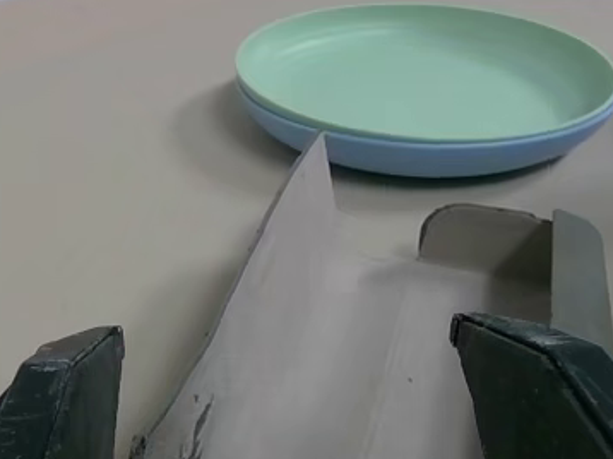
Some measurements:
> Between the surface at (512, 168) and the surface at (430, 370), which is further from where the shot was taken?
the surface at (512, 168)
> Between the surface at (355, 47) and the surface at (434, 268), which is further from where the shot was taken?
the surface at (355, 47)
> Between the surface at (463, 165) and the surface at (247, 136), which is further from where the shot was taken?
the surface at (247, 136)
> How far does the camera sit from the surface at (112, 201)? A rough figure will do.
approx. 28 centimetres
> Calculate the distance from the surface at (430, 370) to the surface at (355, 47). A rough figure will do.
approx. 27 centimetres
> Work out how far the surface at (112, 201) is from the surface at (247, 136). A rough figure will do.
approx. 9 centimetres
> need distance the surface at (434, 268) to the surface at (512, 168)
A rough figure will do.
approx. 8 centimetres
